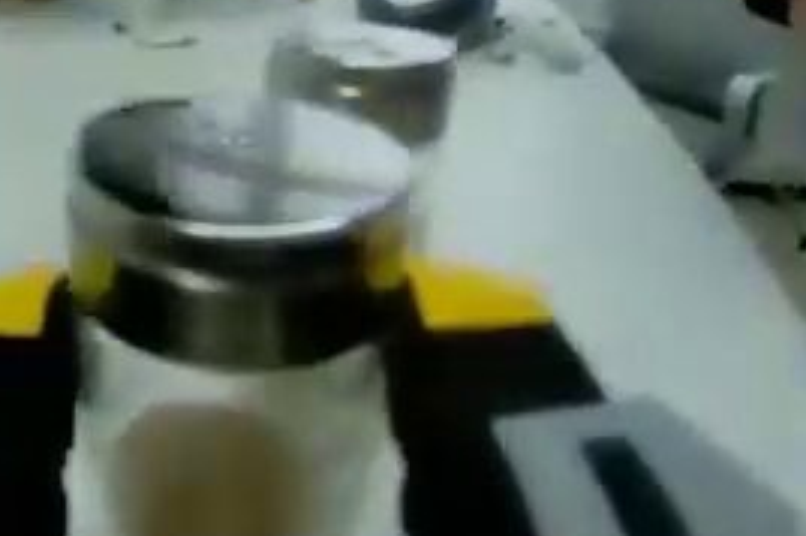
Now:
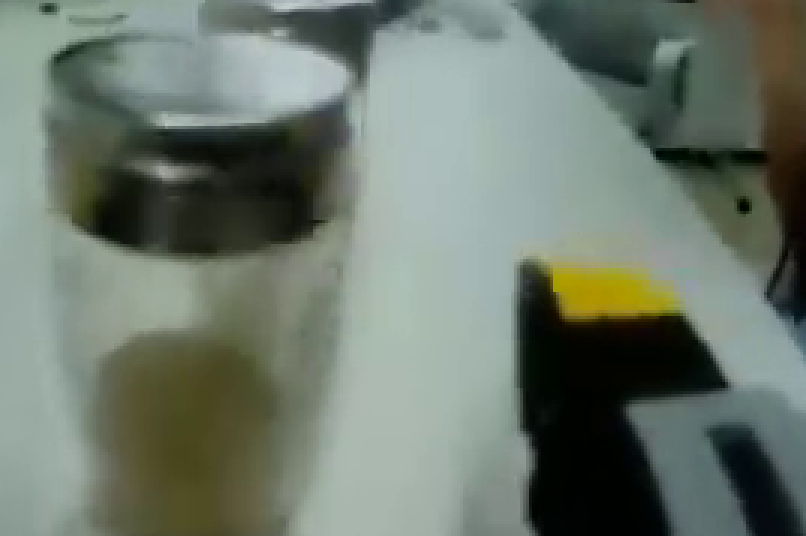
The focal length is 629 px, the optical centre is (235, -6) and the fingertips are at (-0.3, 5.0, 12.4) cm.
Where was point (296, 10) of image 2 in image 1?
[364, 67]
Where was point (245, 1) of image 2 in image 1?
[312, 55]
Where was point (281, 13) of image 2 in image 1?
[349, 69]
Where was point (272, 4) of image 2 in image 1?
[340, 59]
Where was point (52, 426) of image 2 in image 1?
[84, 479]
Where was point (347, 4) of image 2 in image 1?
[416, 63]
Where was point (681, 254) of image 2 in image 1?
[737, 307]
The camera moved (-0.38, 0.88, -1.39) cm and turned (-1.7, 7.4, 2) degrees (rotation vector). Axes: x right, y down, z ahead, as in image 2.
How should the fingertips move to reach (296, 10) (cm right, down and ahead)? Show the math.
In image 1: (364, 67)
Lens distortion: small
Without the rotation = (364, 67) rotated by (1.7, -7.4, -2) degrees = (283, 44)
Disparity in y = 44 - 10 = 34 px
Pixels from centre = 44 - (-6) = 50 px
Depth = (focal length * move down - pixels from centre * move ahead) / disparity = (629 * 0.88 - 50 * (-1.39)) / 34 = (553.52 - (-69.5)) / 34 = 623.02 / 34 = 18.3 cm
Right of the camera = (x - centre x) * depth / focal length = (296 - 235) * 18.3 / 629 = 1.8 cm
Down from the camera = (y - centre y) * depth / focal length = (10 - (-6)) * 18.3 / 629 = 0.5 cm
Offset = (right, down, depth) - fingertips = (1.8, 0.5, 18.3) - (-0.3, 5.0, 12.4) = (2.1, -4.5, 5.9) cm
Between the fingers? no
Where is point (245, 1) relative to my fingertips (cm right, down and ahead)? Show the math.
In image 1: (312, 55)
Lens distortion: small
Without the rotation = (312, 55) rotated by (1.7, -7.4, -2) degrees = (232, 35)
Disparity in y = 35 - 1 = 34 px
Pixels from centre = 35 - (-6) = 41 px
Depth = (focal length * move down - pixels from centre * move ahead) / disparity = (629 * 0.88 - 41 * (-1.39)) / 34 = (553.52 - (-56.99)) / 34 = 610.51 / 34 = 18.0 cm
Right of the camera = (x - centre x) * depth / focal length = (245 - 235) * 18.0 / 629 = 0.3 cm
Down from the camera = (y - centre y) * depth / focal length = (1 - (-6)) * 18.0 / 629 = 0.2 cm
Offset = (right, down, depth) - fingertips = (0.3, 0.2, 18.0) - (-0.3, 5.0, 12.4) = (0.6, -4.8, 5.6) cm
Between the fingers? no
